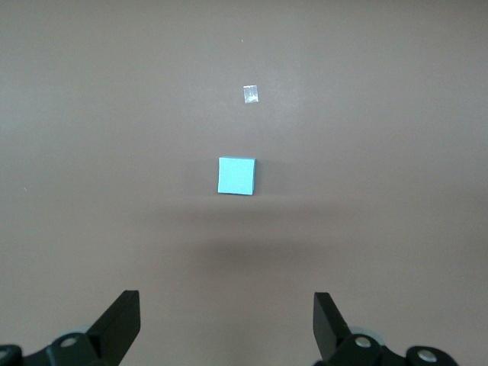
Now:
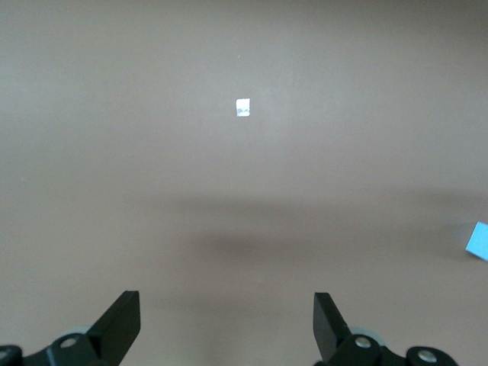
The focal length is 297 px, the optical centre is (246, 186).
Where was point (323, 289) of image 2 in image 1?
[350, 279]
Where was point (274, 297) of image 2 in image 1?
[298, 292]
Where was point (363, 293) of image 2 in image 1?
[392, 280]
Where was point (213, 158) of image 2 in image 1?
[224, 149]
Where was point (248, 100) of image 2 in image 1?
[255, 86]
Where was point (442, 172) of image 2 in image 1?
[466, 145]
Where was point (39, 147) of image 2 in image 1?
[39, 154]
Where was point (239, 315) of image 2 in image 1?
[263, 313]
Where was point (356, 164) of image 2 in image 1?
[374, 143]
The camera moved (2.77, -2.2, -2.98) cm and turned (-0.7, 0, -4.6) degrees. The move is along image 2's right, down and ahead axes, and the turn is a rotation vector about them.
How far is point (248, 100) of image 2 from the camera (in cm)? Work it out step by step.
Same point in image 1: (255, 86)
Lens distortion: small
Without the rotation = (255, 86) rotated by (0.7, 0, 4.6) degrees = (263, 83)
Parallax in y = 83 - 100 = -17 px
Pixels from centre = 83 - 186 = -103 px
Depth = (focal length * move down - pixels from centre * move ahead) / parallax = (297 * (-2.2) - (-103) * (-2.98)) / (-17) = (-653.4 - 306.94) / (-17) = -960.34 / (-17) = 56.5 cm
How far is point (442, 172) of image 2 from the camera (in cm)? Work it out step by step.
Same point in image 1: (466, 145)
Lens distortion: small
Without the rotation = (466, 145) rotated by (0.7, 0, 4.6) degrees = (469, 159)
Parallax in x = 469 - 442 = 27 px
Pixels from centre = 469 - 246 = 223 px
Depth = (focal length * move right - pixels from centre * move ahead) / parallax = (297 * 2.77 - 223 * (-2.98)) / 27 = (822.69 - (-664.54)) / 27 = 1487.23 / 27 = 55.1 cm
